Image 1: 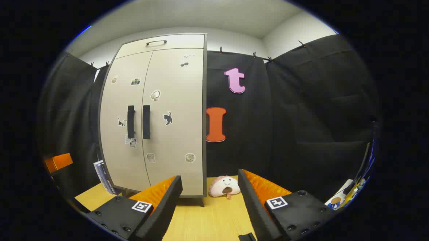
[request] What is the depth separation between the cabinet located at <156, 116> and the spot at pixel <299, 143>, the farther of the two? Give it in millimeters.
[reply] 302
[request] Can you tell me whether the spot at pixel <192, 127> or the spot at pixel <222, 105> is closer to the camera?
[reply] spot at pixel <192, 127>
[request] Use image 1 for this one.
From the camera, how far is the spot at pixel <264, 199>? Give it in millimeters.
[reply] 74
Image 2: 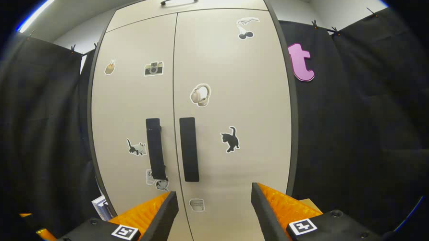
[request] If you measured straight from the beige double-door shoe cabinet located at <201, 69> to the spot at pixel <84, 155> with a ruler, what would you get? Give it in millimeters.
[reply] 1055
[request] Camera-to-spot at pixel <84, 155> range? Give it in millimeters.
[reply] 761
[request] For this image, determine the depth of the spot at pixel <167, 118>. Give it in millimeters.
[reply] 344
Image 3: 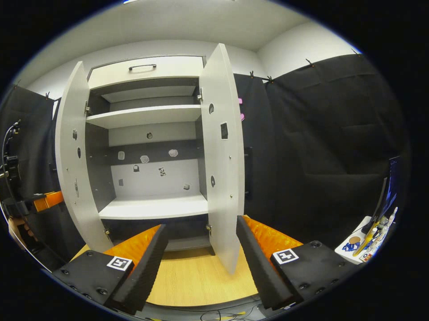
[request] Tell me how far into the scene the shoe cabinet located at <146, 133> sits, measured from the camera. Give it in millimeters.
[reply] 742
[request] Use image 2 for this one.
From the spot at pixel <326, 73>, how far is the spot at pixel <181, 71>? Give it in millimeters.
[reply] 1090
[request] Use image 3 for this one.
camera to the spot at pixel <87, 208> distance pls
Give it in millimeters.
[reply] 337
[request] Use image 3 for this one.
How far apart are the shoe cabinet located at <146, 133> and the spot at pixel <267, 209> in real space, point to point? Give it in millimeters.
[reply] 1240
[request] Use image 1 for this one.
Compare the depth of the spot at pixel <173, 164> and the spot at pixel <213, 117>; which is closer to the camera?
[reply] spot at pixel <173, 164>
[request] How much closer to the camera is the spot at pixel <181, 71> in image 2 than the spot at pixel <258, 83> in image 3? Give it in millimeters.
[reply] 812
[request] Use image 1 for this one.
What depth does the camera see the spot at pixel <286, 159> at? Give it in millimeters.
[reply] 839
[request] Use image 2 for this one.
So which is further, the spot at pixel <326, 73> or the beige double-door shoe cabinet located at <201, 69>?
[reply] spot at pixel <326, 73>
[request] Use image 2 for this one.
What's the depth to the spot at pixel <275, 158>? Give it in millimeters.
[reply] 325
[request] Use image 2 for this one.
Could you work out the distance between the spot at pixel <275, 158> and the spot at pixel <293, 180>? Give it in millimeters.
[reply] 90
